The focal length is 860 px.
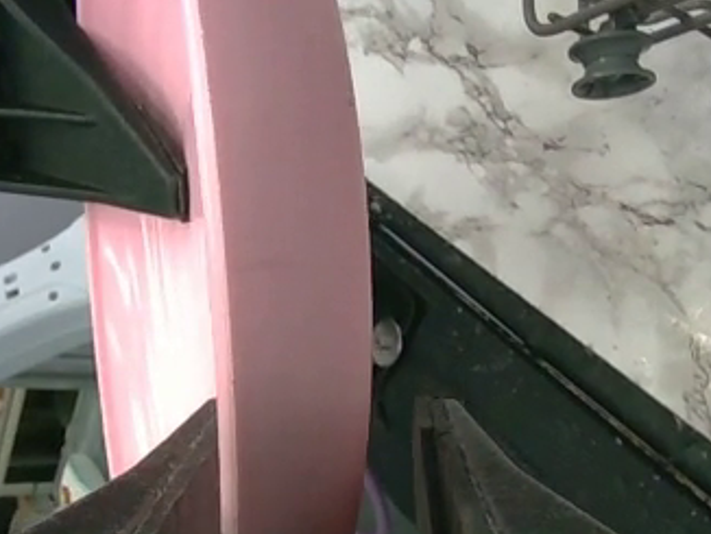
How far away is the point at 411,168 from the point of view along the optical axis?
1.734 feet

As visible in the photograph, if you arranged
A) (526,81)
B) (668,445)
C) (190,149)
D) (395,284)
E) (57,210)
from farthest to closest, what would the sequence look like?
(57,210), (395,284), (526,81), (668,445), (190,149)

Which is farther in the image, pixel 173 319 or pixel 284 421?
pixel 173 319

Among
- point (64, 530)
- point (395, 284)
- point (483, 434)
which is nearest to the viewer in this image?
point (64, 530)

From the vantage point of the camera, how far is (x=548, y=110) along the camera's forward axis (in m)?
0.444

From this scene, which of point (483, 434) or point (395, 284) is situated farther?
point (395, 284)

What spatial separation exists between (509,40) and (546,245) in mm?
119

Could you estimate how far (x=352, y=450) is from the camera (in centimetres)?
10.2

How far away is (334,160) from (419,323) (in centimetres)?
41.5

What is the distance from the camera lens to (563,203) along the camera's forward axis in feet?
1.410

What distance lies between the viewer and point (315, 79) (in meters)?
0.095

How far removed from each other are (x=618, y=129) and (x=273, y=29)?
344 millimetres

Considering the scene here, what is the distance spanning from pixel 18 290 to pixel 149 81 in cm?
29.5

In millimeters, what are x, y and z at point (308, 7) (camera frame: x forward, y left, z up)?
(97, 5, 29)

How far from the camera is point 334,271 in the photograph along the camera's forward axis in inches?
3.74

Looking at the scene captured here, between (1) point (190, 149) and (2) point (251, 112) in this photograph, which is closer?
(2) point (251, 112)

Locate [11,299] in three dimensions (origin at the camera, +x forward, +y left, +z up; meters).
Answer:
(0.489, 0.196, -0.019)

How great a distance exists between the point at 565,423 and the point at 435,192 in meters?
0.162

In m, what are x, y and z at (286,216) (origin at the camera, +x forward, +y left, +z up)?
(0.091, 0.007, 0.005)

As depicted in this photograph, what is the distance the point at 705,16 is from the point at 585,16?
0.048m

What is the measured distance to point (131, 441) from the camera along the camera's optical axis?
237mm

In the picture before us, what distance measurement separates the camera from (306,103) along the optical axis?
94mm

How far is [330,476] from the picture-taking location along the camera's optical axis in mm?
101
